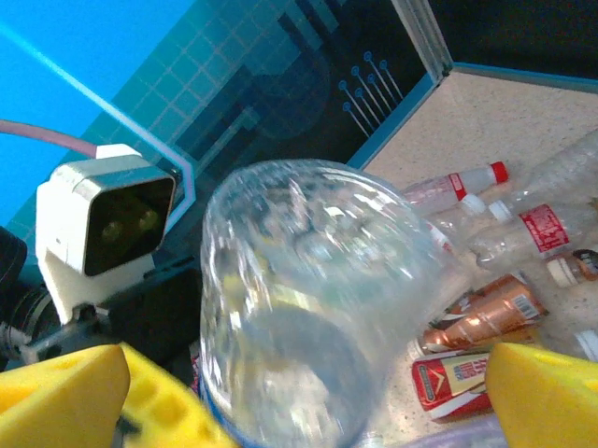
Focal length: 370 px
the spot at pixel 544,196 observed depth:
44.6 cm.
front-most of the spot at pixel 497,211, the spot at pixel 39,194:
The spot at pixel 39,194.
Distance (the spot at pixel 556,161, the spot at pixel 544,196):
4.5 cm.
